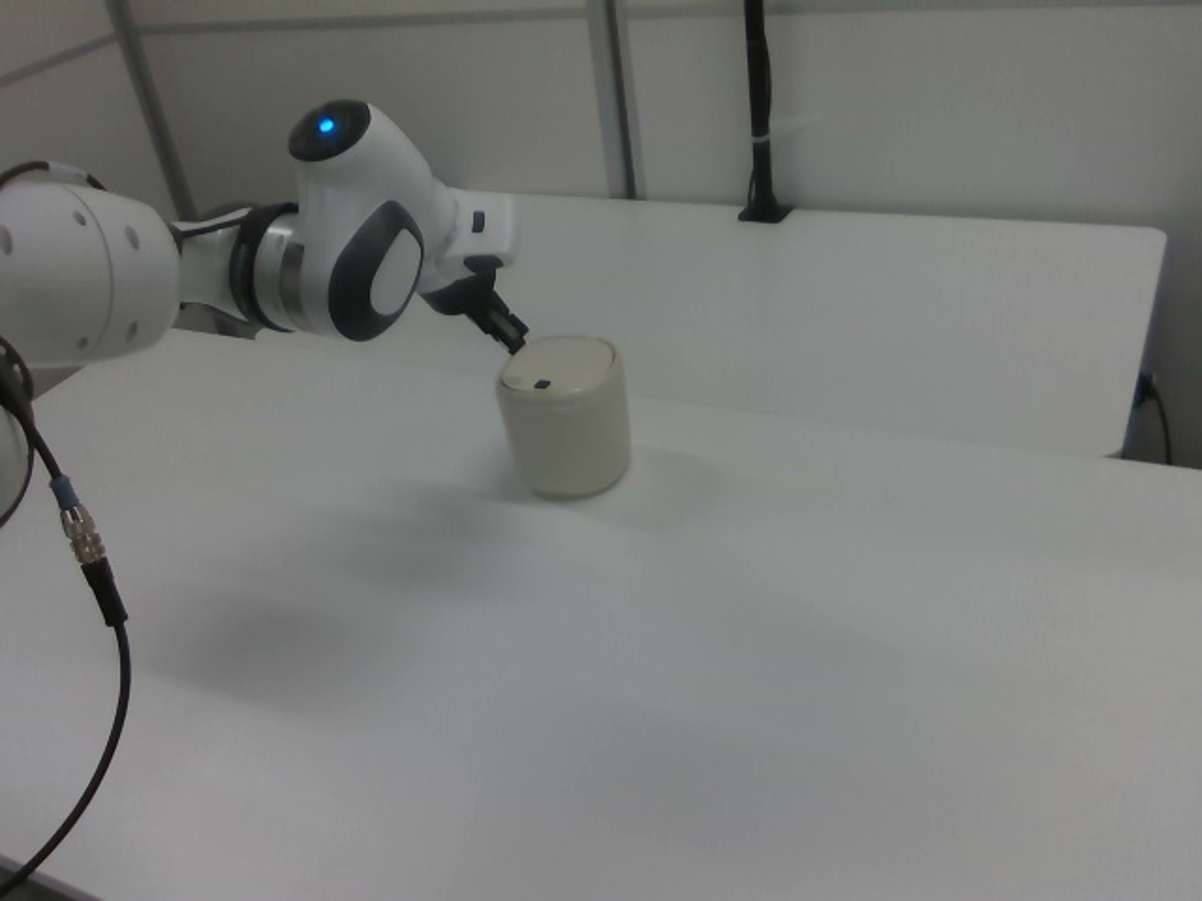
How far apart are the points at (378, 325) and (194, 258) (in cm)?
14.7
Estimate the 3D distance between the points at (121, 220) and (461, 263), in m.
0.347
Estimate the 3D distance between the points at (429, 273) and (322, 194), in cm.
14.1
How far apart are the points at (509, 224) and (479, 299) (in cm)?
9.5
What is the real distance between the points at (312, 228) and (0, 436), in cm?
35.8
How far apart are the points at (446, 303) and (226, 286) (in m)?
0.204
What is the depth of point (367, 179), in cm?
87.2
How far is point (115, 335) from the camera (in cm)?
67.9
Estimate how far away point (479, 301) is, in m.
1.050
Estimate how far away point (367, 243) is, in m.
0.872
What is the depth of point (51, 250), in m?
0.632
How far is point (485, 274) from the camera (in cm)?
104.0
